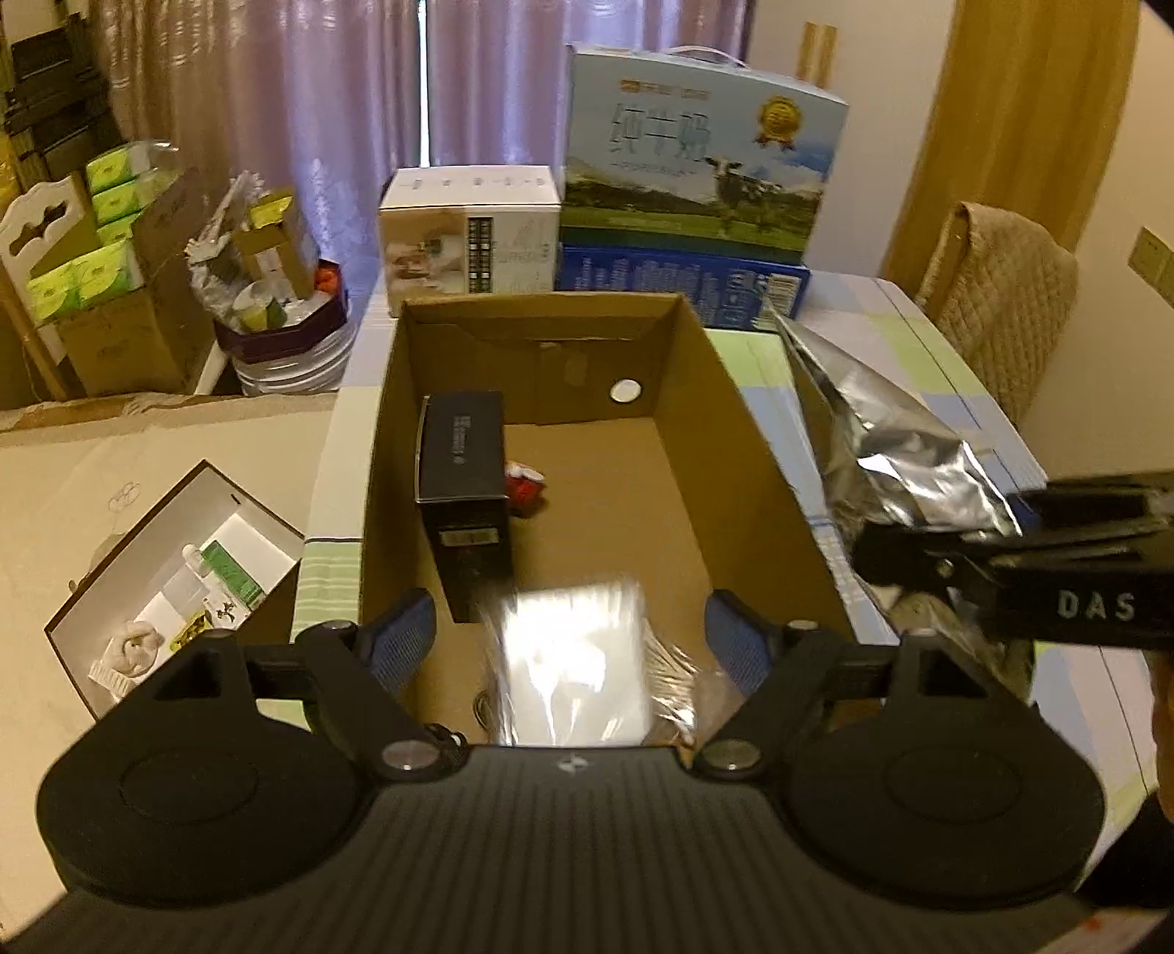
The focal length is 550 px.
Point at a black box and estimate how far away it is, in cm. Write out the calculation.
Position in the image: (463, 470)
Endpoints: (419, 510), (508, 504)
Apparent span = √((508 − 419)² + (510 − 504)²) = 89 px
True span ≈ 4.3 cm
Distance = focal length × true span ÷ apparent span = 550 × 4.3 ÷ 89 = 26.6 cm
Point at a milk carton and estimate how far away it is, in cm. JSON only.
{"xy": [697, 183], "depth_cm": 47.6}
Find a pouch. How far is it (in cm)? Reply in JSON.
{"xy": [903, 454], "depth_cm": 15.5}
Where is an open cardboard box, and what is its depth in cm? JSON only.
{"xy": [741, 441], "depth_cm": 32.4}
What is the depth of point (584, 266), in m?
0.54
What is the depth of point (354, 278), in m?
1.50
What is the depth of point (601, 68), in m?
0.39
